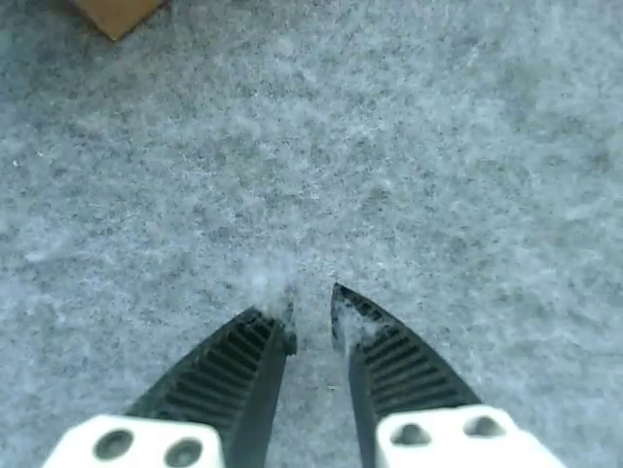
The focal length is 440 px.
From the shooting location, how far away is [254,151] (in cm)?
13.9

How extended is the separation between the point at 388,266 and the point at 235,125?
0.066m

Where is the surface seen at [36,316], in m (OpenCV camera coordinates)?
(-0.086, 0.026, 0.138)

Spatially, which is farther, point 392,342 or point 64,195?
point 64,195

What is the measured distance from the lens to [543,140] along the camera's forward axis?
13.5 centimetres

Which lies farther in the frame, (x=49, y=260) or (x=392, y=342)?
(x=49, y=260)

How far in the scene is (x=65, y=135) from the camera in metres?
0.142

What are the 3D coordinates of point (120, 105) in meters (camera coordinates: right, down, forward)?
(-0.061, -0.041, 0.142)

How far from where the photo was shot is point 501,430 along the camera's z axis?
75 mm

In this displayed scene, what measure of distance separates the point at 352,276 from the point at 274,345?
0.116ft

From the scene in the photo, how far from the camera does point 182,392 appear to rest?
87 mm

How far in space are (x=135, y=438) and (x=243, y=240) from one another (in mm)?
72

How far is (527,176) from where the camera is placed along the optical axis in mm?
135

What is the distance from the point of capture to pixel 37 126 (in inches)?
5.61

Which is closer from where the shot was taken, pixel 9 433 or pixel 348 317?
pixel 348 317

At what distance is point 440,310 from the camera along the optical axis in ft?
0.436

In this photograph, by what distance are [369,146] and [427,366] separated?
0.070 m

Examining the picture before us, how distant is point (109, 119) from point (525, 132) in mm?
131

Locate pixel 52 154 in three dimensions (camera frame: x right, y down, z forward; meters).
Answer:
(-0.083, -0.025, 0.141)

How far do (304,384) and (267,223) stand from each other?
0.050 meters

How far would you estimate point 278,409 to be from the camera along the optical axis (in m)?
0.133
